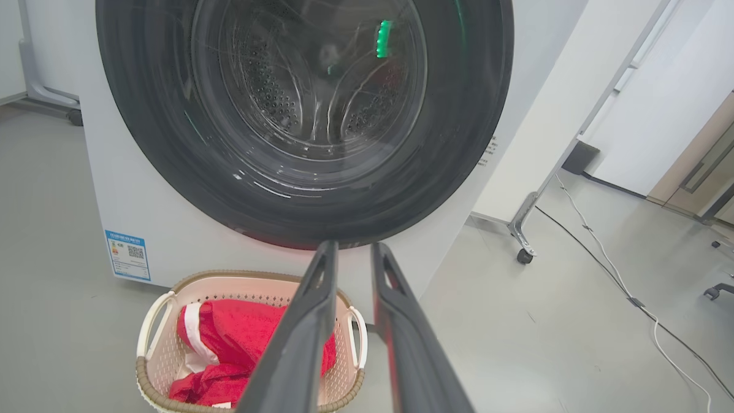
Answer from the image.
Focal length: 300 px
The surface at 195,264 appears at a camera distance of 20.0 in.
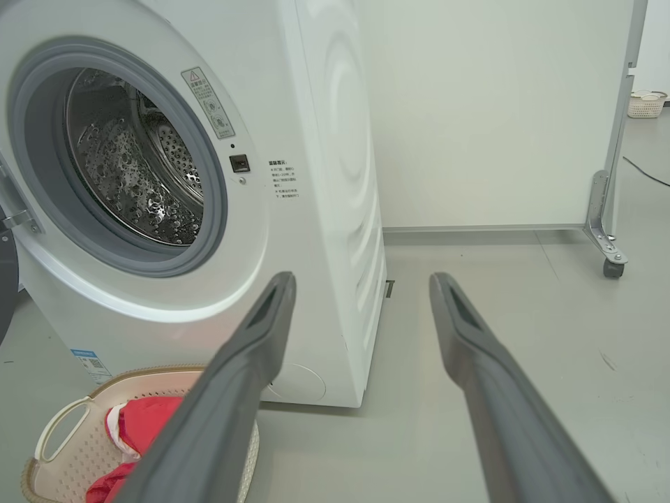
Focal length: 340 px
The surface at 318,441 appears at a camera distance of 22.3 in.
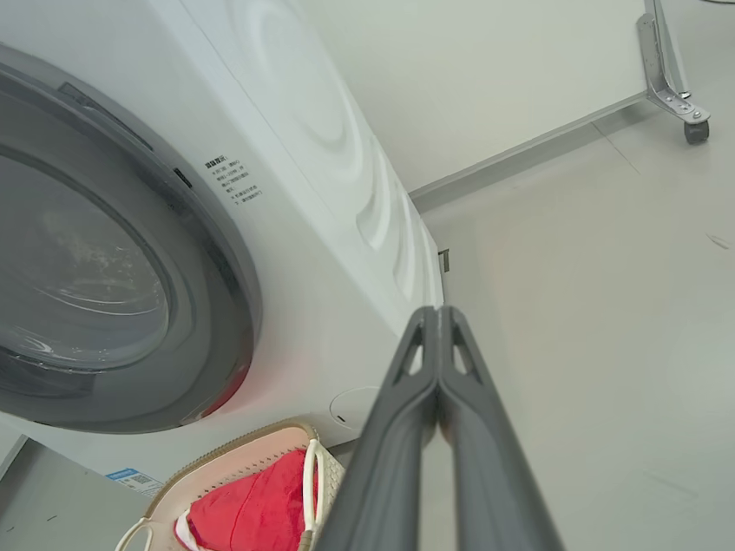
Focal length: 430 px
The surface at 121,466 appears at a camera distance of 27.9 in.
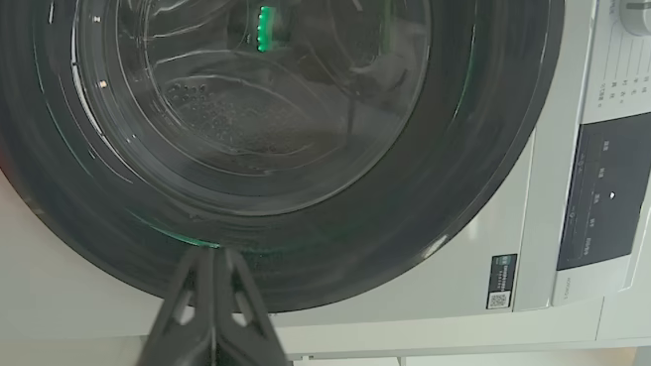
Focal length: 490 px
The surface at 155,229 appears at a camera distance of 16.8 in.
